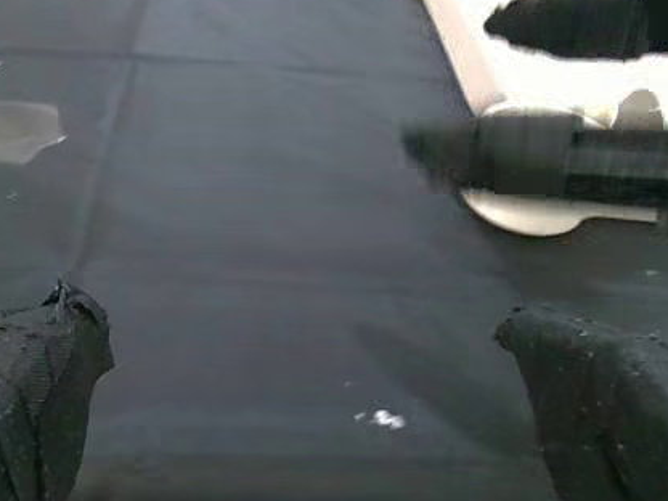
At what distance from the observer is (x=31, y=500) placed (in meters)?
0.070

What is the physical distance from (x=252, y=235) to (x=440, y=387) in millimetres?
90

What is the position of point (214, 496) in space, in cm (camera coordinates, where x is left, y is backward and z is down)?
(3.1, -16.8, 6.4)

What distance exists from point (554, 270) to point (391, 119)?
0.121 metres

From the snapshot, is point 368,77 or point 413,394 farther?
point 368,77

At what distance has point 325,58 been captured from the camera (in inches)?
15.12

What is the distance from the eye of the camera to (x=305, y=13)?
439 millimetres

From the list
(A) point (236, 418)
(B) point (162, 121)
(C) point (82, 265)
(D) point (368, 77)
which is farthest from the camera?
(D) point (368, 77)

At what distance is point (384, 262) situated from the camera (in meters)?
0.246

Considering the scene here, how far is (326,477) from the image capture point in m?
0.177

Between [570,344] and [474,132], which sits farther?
[474,132]

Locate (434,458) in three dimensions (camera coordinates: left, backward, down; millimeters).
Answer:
(-28, -187, 58)

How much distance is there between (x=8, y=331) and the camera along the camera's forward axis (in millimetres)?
79

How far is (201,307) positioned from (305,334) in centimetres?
3.6

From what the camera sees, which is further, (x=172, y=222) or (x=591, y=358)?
(x=172, y=222)

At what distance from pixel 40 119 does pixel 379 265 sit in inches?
6.60

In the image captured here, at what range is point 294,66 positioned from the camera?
371mm

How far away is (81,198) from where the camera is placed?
0.810 ft

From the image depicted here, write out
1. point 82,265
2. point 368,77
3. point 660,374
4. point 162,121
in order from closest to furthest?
point 660,374
point 82,265
point 162,121
point 368,77

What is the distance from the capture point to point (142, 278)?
221mm

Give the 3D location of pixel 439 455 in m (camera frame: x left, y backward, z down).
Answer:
(-0.029, -0.188, 0.057)

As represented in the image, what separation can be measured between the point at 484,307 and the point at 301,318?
0.210 ft

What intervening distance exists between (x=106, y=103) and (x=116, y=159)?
0.173 ft
